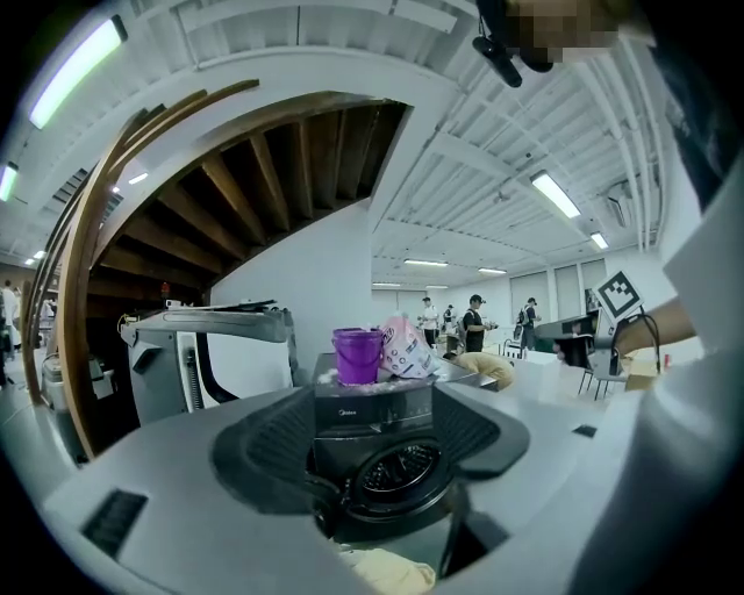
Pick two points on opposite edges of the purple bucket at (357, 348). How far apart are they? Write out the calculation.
True span ≈ 14.0 cm
Opposite edges: (336, 356), (380, 356)
Span in pixels = 380 - 336 = 44 px
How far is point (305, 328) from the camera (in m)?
1.76
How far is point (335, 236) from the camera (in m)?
1.91
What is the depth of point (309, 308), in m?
1.79
